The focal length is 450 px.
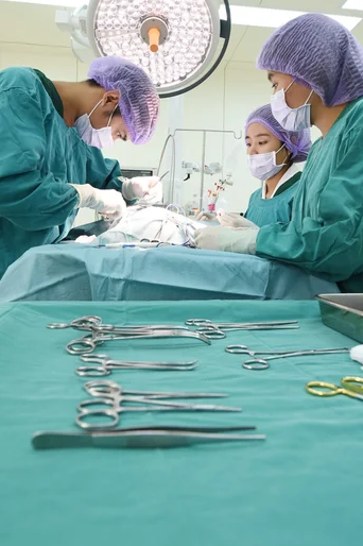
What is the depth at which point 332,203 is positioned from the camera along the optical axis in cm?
112

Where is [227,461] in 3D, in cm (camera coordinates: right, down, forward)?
(4, 18, 44)

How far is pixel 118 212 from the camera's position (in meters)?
1.98

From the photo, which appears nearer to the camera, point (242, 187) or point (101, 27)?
point (101, 27)

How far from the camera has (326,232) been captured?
111 centimetres

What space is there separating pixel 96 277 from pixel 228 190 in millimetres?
4166

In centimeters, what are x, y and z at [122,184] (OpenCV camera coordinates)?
(-31, -47, 237)

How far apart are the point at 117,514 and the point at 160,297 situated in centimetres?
85

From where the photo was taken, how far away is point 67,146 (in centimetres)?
183

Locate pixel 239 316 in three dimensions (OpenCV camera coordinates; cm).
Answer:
(14, 10, 108)

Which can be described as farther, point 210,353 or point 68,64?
point 68,64

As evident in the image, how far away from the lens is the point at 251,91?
204 inches

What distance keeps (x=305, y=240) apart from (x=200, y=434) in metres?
0.79

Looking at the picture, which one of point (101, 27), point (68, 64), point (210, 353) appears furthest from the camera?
point (68, 64)

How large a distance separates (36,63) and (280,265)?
459cm

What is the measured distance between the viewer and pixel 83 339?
2.72ft

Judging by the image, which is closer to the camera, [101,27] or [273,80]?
[101,27]

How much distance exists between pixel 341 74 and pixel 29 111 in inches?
40.1

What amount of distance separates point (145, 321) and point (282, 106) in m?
0.98

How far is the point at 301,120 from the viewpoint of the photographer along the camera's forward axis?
1.57 meters

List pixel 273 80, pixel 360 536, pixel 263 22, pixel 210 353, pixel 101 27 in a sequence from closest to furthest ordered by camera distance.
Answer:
pixel 360 536, pixel 210 353, pixel 101 27, pixel 273 80, pixel 263 22

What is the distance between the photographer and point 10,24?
13.6 feet

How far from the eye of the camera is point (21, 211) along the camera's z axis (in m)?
1.46
